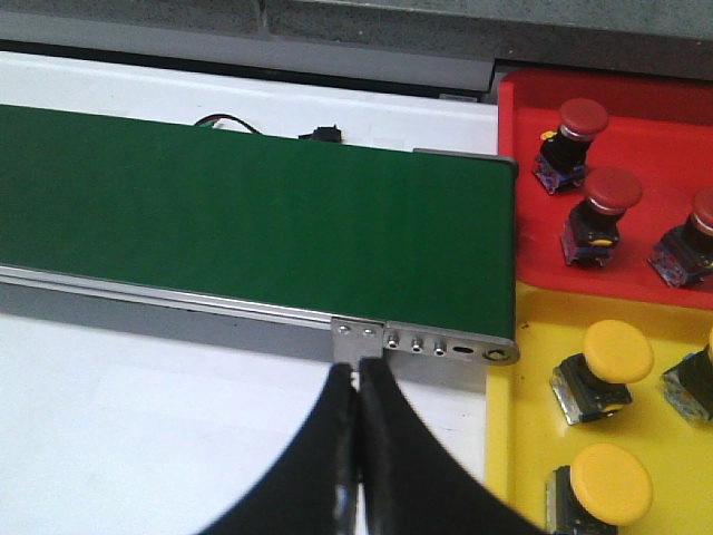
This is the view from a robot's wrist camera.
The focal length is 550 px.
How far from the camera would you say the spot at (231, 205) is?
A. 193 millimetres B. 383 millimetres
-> B.
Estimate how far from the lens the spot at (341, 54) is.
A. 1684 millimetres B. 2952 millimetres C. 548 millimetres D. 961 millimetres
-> C.
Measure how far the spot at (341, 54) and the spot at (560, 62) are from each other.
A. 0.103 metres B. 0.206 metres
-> B.
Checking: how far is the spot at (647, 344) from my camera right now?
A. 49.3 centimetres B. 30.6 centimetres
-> B.
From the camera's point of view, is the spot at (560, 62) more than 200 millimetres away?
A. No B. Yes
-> B.
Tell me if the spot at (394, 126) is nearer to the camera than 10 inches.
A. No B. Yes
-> A.
